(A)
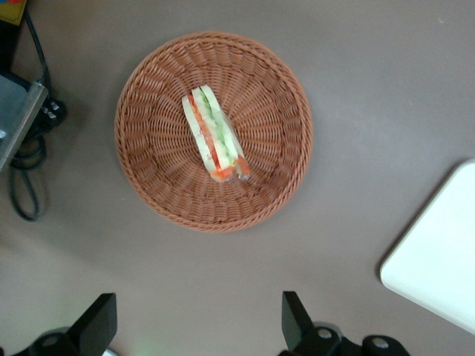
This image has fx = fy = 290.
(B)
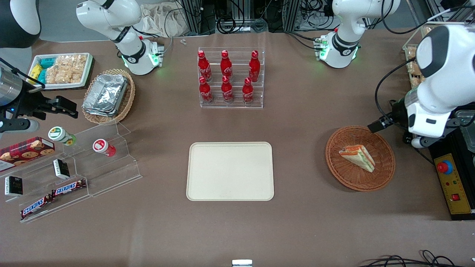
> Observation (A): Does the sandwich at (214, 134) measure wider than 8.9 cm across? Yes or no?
No
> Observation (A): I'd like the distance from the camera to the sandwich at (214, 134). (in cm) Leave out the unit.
37.9
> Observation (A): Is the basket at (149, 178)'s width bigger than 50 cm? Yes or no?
No
